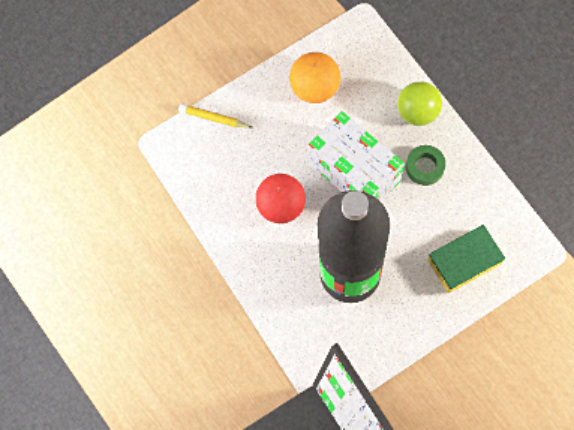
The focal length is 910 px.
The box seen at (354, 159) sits 1.29 metres from the camera.
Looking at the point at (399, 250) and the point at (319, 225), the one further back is the point at (399, 250).
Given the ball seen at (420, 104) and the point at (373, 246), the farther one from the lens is the ball seen at (420, 104).
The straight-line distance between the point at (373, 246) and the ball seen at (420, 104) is 0.33 metres.
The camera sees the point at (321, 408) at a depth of 1.25 metres.
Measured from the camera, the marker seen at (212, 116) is 1.39 metres away.
